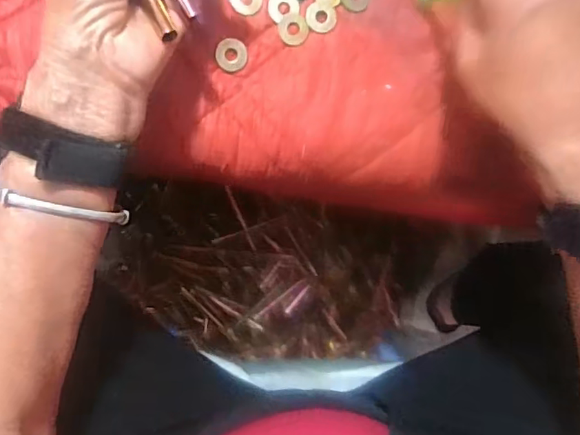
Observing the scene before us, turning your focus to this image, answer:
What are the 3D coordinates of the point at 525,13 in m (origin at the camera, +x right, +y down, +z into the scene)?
(0.112, -0.097, 0.253)

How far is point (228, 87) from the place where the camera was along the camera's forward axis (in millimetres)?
369

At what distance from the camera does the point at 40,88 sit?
272mm

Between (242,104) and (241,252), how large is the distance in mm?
344

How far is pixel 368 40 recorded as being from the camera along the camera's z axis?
0.387 m

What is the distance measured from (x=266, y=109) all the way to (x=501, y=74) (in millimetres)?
162

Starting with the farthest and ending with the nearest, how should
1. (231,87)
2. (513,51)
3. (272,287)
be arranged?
(272,287) > (231,87) > (513,51)

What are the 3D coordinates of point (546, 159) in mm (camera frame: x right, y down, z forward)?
(128, -29, 265)

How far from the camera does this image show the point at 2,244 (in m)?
0.276

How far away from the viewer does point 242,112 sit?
372mm

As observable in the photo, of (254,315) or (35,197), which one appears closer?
(35,197)

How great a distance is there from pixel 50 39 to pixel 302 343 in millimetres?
559

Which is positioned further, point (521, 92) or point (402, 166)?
point (402, 166)

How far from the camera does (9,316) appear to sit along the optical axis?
0.905 ft

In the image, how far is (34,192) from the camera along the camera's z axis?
0.275 m

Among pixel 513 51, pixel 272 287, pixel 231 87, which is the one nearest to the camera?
pixel 513 51

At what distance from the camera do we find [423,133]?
15.19 inches

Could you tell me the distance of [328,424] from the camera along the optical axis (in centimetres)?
41.6

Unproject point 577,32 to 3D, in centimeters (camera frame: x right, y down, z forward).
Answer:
(13.8, -8.9, 25.5)

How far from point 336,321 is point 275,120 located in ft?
1.431

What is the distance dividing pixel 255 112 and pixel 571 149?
0.662ft

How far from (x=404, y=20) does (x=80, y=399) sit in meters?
0.358

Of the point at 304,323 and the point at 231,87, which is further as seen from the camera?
the point at 304,323
